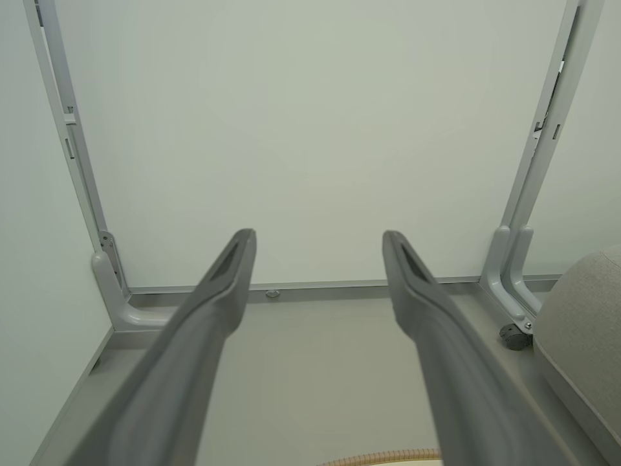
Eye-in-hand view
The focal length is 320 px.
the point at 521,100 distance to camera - 636 millimetres
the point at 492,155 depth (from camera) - 688 millimetres
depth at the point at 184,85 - 548 millimetres
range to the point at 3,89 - 355 millimetres
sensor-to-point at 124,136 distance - 576 millimetres
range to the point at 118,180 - 614 millimetres
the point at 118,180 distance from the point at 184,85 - 229 millimetres
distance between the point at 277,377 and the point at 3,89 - 617 millimetres
